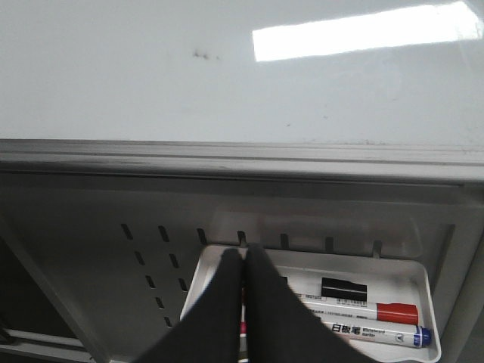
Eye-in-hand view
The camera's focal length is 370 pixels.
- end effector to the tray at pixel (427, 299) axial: 15 cm
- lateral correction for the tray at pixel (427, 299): right
